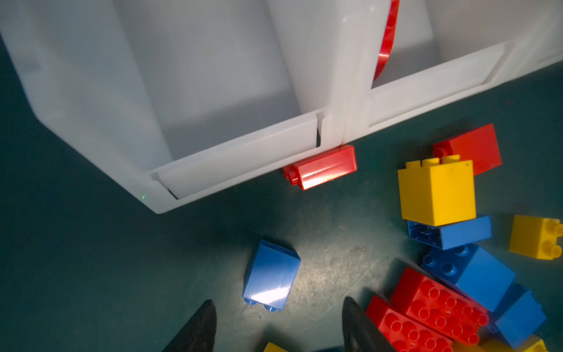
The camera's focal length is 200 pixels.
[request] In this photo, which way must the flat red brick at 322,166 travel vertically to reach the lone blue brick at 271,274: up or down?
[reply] Down.
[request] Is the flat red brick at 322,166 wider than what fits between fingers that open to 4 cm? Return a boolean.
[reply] False
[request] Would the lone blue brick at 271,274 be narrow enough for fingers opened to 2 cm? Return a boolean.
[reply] False
